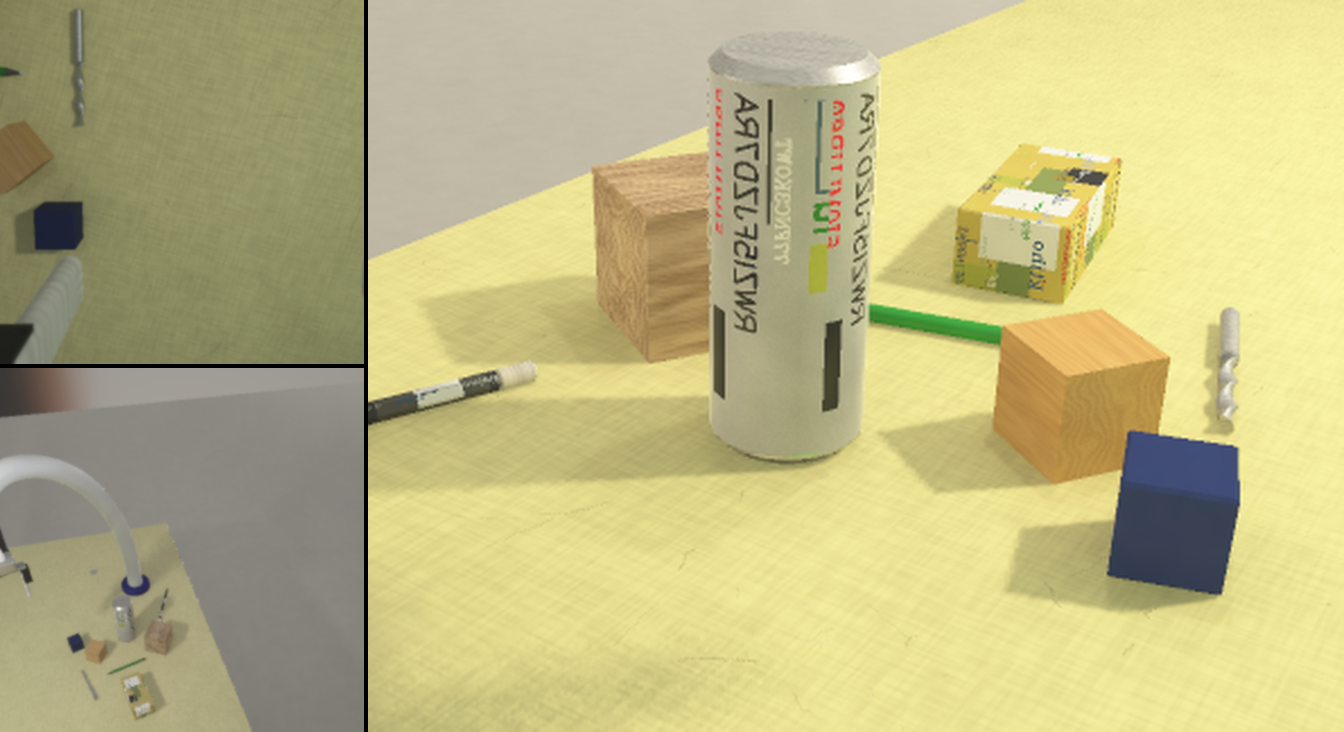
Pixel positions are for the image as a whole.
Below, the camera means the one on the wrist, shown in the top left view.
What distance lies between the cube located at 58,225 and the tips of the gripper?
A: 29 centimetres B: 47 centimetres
A
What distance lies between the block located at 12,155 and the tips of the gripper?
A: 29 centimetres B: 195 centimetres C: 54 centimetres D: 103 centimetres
A
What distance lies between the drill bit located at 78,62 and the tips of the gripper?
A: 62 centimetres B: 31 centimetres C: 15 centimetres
B
